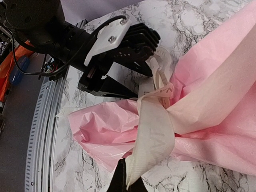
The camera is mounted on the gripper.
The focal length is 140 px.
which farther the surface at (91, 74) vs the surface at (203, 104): the surface at (91, 74)
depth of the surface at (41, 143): 284 millimetres
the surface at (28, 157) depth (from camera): 281 millimetres
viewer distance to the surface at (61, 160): 238 millimetres
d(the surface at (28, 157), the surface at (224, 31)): 486 millimetres
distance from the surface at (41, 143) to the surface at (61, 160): 91 millimetres
